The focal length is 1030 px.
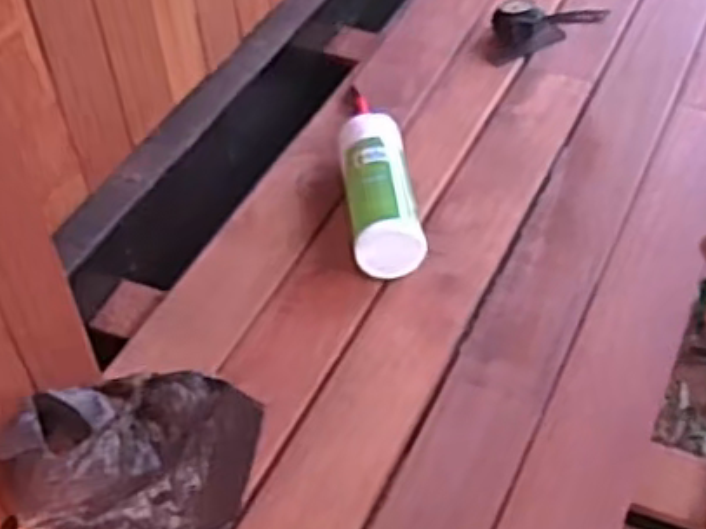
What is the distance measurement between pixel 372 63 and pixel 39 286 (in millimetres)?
559

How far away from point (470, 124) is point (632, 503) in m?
0.491

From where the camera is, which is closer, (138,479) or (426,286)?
(138,479)

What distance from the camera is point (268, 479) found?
32.23 inches

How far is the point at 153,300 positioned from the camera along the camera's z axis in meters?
0.989

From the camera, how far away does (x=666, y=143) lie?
110.0cm

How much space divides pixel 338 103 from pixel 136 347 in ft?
1.246

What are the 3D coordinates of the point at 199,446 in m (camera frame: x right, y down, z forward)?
(-0.109, 0.129, 0.740)

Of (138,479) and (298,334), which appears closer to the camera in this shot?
(138,479)

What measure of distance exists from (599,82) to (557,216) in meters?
0.254

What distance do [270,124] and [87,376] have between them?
502 mm

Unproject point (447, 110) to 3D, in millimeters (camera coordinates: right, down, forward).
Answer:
(105, -170, 1141)

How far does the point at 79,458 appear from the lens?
2.303ft

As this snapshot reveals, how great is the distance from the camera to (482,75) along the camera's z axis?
1.191 m

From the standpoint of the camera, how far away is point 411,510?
789mm

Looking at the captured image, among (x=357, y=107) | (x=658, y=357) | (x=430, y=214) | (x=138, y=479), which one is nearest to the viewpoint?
(x=138, y=479)

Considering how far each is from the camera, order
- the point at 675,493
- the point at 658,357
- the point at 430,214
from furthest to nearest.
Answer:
the point at 430,214, the point at 658,357, the point at 675,493

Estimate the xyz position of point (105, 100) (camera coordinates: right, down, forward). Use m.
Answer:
(-0.206, -0.137, 0.886)

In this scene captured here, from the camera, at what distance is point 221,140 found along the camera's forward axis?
1.185 metres

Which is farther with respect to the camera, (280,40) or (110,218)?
(280,40)

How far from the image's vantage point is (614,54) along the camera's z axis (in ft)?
4.047

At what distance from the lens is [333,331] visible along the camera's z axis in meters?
0.932

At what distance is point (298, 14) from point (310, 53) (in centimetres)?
16.6
